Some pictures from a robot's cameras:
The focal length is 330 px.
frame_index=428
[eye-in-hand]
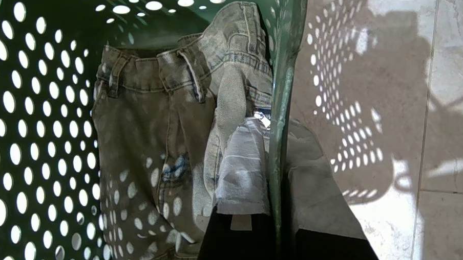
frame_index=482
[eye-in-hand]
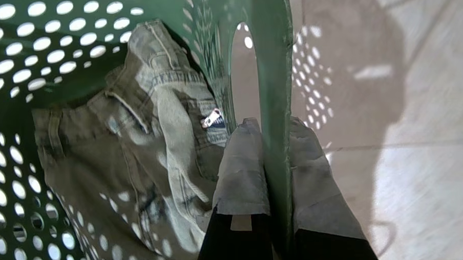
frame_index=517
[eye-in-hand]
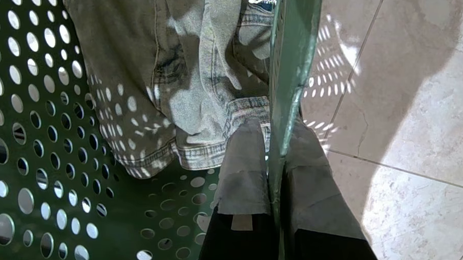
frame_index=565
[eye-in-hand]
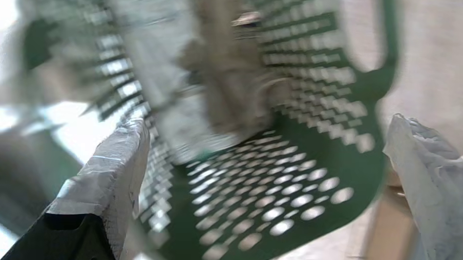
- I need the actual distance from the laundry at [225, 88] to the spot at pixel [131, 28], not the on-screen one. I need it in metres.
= 0.172
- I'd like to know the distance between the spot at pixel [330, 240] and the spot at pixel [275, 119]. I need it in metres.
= 0.345
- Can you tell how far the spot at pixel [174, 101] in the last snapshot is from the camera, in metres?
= 0.535
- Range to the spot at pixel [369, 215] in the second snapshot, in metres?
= 0.671
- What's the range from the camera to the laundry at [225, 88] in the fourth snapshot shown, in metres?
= 0.529
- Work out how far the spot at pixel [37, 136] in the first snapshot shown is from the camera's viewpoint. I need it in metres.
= 0.210
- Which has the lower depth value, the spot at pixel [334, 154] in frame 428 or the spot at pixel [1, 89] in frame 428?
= spot at pixel [1, 89] in frame 428
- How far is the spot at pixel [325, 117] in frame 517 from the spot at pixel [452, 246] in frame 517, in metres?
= 0.377
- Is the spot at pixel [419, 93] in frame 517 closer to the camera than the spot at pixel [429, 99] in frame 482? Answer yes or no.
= Yes.
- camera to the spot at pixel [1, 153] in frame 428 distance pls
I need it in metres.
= 0.193
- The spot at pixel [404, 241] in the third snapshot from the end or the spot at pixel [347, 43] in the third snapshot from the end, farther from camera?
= spot at pixel [404, 241] in the third snapshot from the end
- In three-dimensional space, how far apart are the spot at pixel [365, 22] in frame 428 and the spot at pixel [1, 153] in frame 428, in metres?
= 0.582
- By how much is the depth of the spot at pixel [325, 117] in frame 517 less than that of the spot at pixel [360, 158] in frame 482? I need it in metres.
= 0.127
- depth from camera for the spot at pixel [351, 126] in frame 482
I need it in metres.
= 0.625
